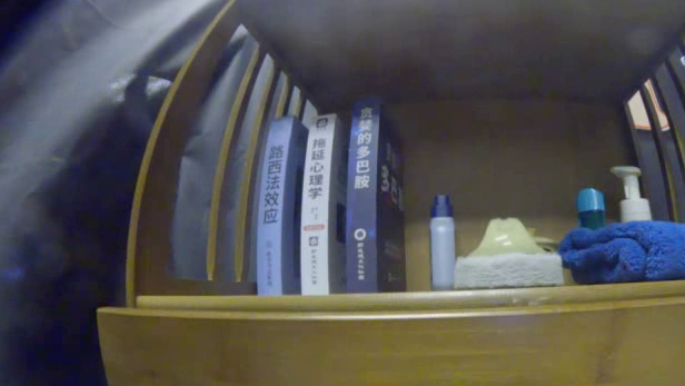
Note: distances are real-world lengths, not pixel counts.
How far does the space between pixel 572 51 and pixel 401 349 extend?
50.3cm

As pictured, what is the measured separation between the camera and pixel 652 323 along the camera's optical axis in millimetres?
106

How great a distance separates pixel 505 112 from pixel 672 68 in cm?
28.8

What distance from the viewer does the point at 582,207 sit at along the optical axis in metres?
0.395

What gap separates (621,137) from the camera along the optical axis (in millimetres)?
480

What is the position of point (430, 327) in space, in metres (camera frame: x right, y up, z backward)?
(0.035, -0.064, -0.139)

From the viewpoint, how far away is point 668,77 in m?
0.344

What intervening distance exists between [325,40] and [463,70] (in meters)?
0.212

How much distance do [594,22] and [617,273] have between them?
0.376 metres

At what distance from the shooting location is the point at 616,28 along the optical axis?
0.334 m

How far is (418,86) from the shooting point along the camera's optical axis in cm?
57.1

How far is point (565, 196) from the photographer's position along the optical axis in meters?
0.474

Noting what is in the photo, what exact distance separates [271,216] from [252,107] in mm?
168

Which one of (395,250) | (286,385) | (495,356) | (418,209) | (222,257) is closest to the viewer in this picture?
(495,356)

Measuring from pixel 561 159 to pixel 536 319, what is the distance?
470 millimetres

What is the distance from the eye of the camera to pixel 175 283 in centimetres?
28.2

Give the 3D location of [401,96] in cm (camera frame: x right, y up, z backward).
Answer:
(8.7, 19.1, -60.4)

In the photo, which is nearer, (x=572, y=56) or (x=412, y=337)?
(x=412, y=337)

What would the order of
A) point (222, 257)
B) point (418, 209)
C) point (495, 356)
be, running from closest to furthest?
point (495, 356) < point (222, 257) < point (418, 209)

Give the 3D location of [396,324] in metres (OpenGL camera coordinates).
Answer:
(0.021, -0.064, -0.145)

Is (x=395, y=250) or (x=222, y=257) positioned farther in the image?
(x=395, y=250)

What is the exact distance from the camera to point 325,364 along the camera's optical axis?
0.493ft

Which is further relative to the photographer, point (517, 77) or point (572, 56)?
point (517, 77)
